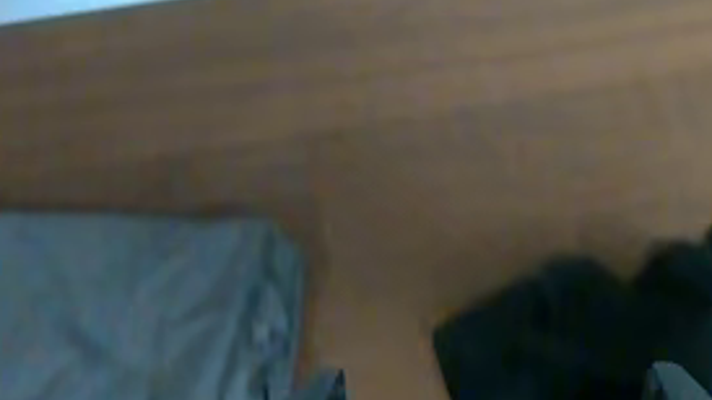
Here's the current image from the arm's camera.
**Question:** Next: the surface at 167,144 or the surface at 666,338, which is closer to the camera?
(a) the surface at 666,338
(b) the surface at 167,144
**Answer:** a

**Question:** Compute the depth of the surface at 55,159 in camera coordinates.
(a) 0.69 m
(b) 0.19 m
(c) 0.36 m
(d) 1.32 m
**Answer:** a

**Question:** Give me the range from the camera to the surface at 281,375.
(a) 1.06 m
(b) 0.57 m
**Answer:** b

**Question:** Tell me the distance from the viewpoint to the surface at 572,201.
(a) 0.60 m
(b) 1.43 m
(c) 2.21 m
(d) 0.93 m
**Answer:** a

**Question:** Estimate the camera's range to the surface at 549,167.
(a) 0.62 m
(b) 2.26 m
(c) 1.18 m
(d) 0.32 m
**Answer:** a

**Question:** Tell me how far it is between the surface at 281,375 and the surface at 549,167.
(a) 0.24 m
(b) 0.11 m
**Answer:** a

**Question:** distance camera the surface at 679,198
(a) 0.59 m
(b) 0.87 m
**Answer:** a

